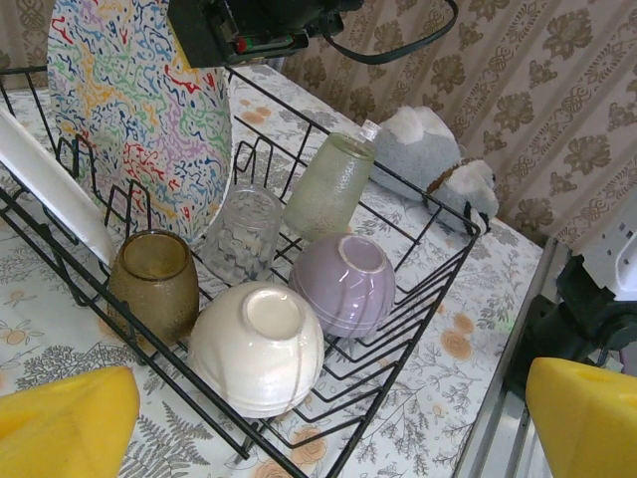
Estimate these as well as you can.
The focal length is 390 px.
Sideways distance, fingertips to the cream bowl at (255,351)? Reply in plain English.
About 2.0 inches left, I think.

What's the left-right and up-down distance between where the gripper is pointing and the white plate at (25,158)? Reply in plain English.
Shift 7.4 inches left and 0.5 inches up.

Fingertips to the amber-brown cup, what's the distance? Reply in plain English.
Distance is 8.5 inches.

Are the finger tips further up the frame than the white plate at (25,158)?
No.

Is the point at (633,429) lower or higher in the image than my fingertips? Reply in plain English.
In the image, the point at (633,429) appears lower than the fingertips.

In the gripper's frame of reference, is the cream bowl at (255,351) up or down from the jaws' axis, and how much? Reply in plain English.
Shift 4.8 inches down.

